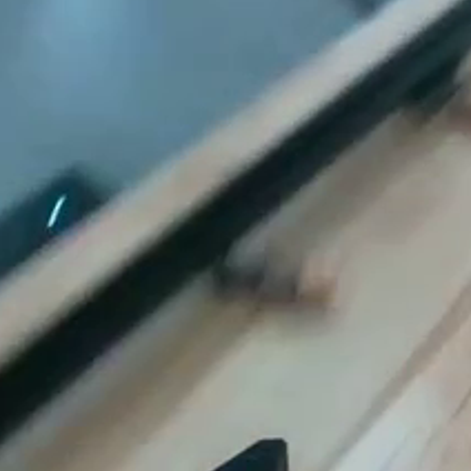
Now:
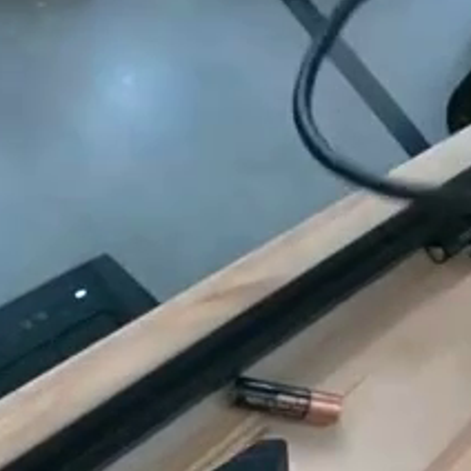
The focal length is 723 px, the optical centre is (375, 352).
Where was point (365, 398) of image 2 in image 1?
[358, 269]
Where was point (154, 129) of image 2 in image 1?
[112, 27]
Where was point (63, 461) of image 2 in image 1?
[50, 366]
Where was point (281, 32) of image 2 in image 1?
out of view
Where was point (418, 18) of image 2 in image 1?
out of view
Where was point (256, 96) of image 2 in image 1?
out of view
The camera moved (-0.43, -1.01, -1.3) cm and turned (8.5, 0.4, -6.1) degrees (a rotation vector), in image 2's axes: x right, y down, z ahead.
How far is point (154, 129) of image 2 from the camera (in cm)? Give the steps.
Same point in image 1: (112, 27)
Lens distortion: small
With the camera's turn undone = (112, 27) rotated by (-8.5, -0.4, 6.1) degrees = (150, 124)
Disparity in y = 124 − 129 = -5 px, too small to triangulate
Estimated depth ≈ 134.2 cm
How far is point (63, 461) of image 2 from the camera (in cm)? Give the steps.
Same point in image 1: (50, 366)
Lens distortion: small
With the camera's turn undone = (50, 366) rotated by (-8.5, -0.4, 6.1) degrees = (35, 439)
Disparity in x = 35 − 63 = -28 px
Pixels from centre = 35 − 375 = -340 px
Depth = (focal length × move right − pixels from centre × move ahead) / disparity = (723 × (-0.43) − (-340) × (-1.3)) / (-28) = (-310.89 − 442) / (-28) = -752.89 / (-28) = 26.9 cm
